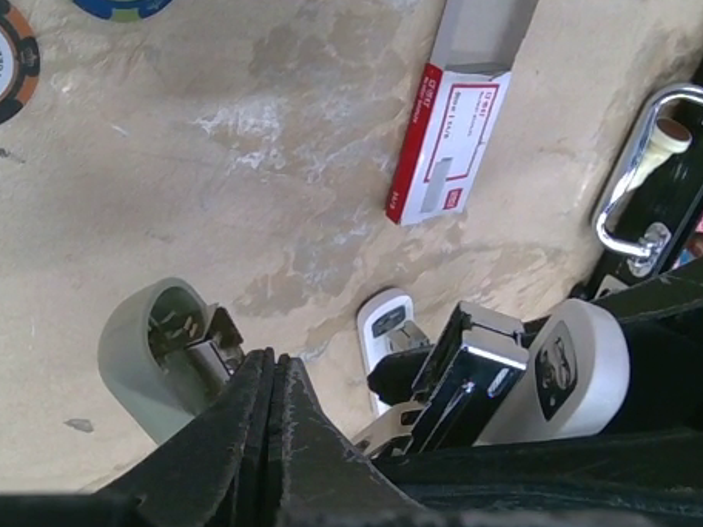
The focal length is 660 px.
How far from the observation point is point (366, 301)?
0.325m

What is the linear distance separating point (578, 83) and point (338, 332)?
0.167 m

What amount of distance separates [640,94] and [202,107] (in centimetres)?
25.4

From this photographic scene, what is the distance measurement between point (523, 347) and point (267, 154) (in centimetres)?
12.9

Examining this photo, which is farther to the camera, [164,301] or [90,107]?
[90,107]

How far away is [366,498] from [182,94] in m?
0.163

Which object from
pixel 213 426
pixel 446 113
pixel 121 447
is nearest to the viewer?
pixel 213 426

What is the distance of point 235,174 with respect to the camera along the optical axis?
236 millimetres

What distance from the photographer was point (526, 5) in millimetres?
259

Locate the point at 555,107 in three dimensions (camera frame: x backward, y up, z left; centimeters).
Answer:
(-32.4, 7.5, -9.8)

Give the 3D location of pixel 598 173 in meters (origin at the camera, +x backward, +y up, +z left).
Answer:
(-0.383, 0.051, -0.139)

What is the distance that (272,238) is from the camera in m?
0.264

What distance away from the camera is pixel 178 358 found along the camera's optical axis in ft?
0.442

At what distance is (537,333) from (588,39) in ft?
0.692

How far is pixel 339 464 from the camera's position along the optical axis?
0.086 meters

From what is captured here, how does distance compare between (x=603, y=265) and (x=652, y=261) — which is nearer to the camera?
(x=652, y=261)

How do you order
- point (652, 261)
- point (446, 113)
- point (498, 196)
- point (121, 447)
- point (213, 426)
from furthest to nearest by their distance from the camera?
point (652, 261) → point (498, 196) → point (121, 447) → point (446, 113) → point (213, 426)

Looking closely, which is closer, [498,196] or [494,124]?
[494,124]

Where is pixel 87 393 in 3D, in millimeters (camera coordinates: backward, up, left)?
(-255, -51, 104)

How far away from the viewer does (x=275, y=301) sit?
28.8 centimetres

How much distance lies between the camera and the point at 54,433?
25.7cm

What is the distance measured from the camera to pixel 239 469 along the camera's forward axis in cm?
8.3

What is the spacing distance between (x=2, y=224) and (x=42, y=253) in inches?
0.68
